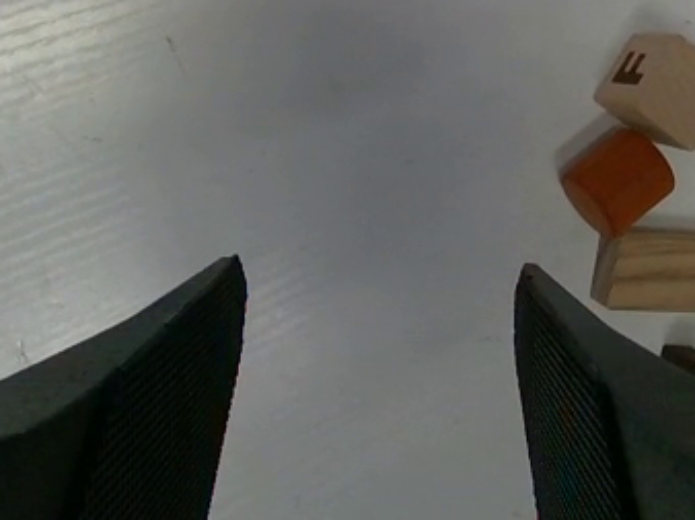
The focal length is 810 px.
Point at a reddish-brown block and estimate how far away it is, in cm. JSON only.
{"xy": [622, 175], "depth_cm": 28.0}
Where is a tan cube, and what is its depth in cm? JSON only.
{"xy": [667, 91], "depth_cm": 27.4}
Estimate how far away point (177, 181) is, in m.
0.265
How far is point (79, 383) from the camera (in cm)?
8.8
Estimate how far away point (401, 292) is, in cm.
29.3
